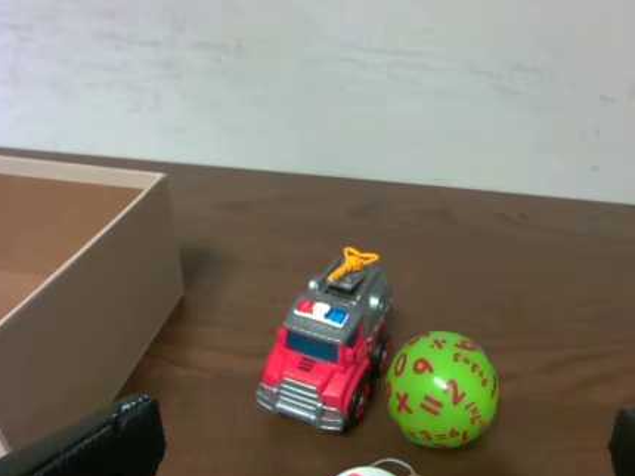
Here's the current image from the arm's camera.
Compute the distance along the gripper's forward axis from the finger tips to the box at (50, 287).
12.3 centimeters from the fingertips.
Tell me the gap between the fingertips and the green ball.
Around 16.2 centimeters, I'd say.
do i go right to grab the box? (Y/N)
N
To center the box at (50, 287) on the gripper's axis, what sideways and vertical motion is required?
Move 15.5 centimeters left and 3.0 centimeters down.
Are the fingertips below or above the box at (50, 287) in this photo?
In the photo, the fingertips are below the box at (50, 287).
